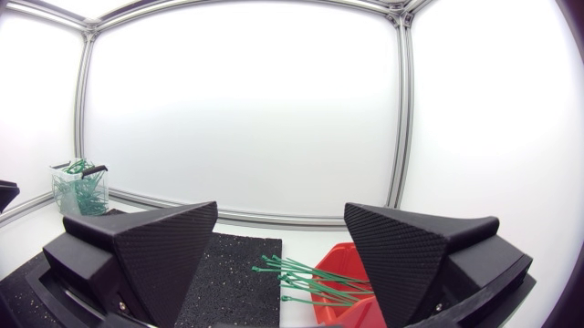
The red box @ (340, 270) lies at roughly 33.4 cm from the camera.
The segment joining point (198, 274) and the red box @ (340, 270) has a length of 28.7 cm.
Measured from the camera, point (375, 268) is 6.9 cm away.
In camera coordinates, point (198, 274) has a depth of 35.3 cm.
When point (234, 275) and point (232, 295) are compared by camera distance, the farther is point (234, 275).
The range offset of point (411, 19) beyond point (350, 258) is 16.0 cm.
